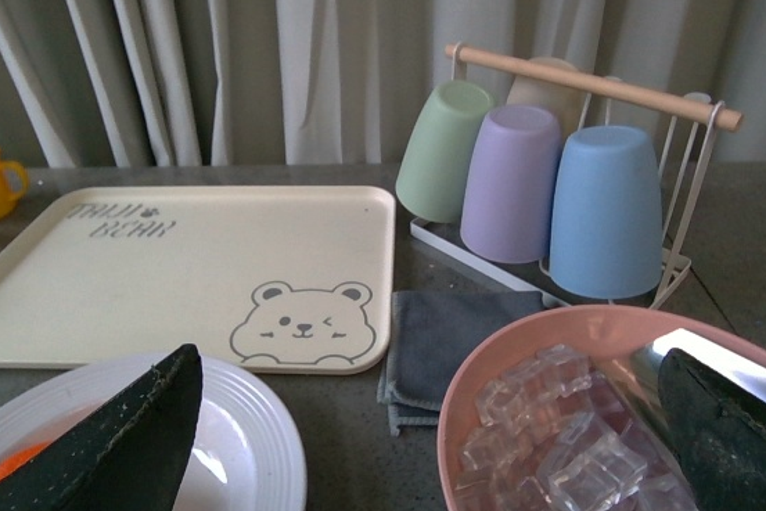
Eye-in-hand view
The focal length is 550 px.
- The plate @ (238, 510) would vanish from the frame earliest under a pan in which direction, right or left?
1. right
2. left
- 1
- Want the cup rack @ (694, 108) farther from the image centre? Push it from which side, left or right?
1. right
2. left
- 2
